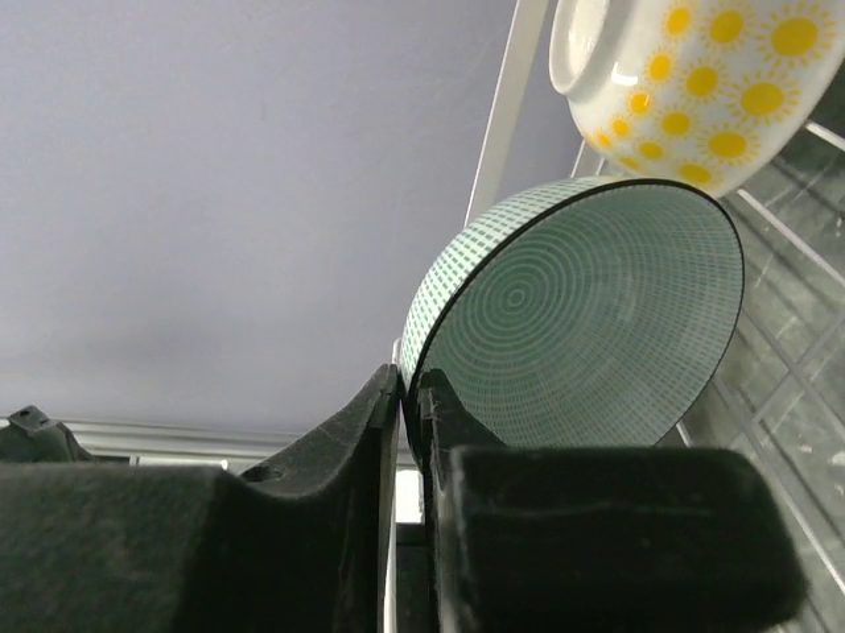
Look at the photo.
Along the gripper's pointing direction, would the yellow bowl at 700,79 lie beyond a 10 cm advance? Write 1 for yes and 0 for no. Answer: 0
